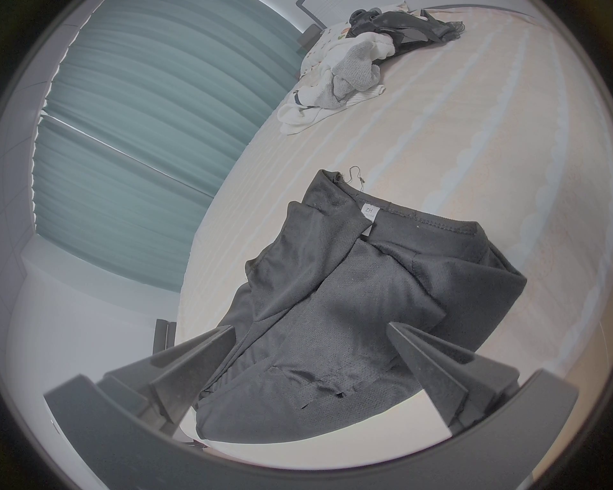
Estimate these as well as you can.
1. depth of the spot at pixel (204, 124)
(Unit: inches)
41.6
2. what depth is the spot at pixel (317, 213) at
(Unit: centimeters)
20.7
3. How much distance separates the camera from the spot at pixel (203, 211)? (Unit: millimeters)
1544
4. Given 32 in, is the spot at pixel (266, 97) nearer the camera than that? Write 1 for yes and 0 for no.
0
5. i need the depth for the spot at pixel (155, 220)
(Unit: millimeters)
1362
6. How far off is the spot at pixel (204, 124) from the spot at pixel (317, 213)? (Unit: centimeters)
154.4
